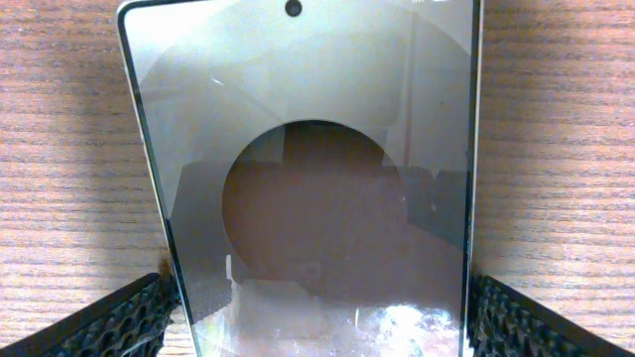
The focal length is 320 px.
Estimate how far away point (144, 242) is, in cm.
9.3
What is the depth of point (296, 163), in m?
0.08
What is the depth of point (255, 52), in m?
0.07
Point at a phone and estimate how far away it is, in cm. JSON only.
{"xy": [305, 97], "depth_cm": 7.4}
